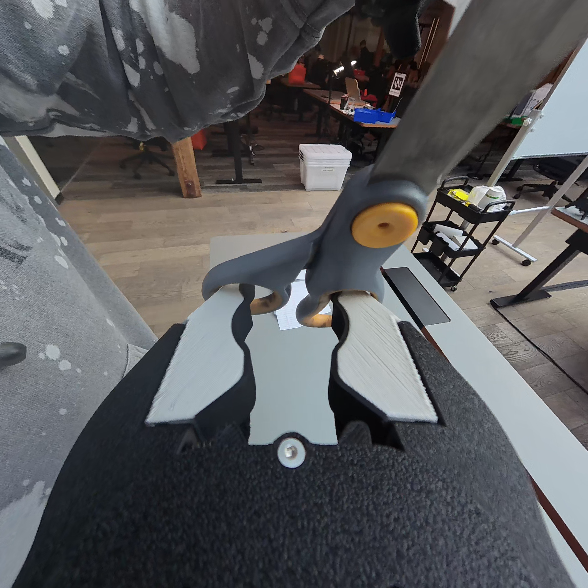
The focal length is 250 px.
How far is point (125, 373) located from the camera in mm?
194

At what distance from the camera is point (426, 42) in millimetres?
4860

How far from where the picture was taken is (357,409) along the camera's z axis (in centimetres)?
6.8

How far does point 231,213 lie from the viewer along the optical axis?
2566 millimetres

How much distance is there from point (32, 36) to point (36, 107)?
2.16 inches

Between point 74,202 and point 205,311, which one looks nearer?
point 205,311

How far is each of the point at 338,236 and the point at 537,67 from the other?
0.055 meters

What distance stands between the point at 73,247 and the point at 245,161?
4120 millimetres

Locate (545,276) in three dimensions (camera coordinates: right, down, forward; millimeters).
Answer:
(1781, -122, 1744)

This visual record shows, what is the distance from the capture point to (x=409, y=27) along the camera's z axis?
0.512 feet

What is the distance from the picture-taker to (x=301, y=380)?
1.864ft

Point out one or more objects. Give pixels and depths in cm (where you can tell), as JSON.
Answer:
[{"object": "orange pivot", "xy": [383, 224], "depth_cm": 7.6}, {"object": "long blade", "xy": [477, 82], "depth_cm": 5.2}, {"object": "whiteboard", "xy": [560, 121], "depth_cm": 145.3}, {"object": "black cart", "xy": [461, 232]}, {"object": "white storage box", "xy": [324, 170], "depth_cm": 292.1}, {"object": "desk", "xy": [508, 398], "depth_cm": 57.3}]

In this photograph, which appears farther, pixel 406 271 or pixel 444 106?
pixel 406 271

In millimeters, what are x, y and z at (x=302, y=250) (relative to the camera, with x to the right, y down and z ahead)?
(3, -17, 98)

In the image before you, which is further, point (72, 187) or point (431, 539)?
point (72, 187)

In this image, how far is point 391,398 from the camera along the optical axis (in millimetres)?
67

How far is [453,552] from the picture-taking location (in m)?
0.040

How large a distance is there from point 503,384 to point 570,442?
14.0cm
